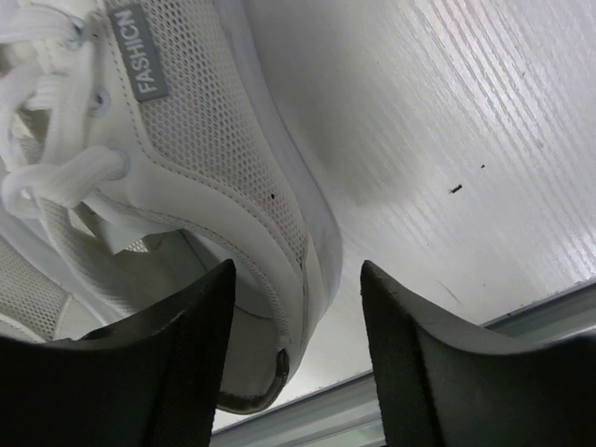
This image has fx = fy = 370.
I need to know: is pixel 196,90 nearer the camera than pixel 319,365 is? Yes.
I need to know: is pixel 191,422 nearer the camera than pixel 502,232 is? Yes.
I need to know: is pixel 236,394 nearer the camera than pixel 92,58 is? No.
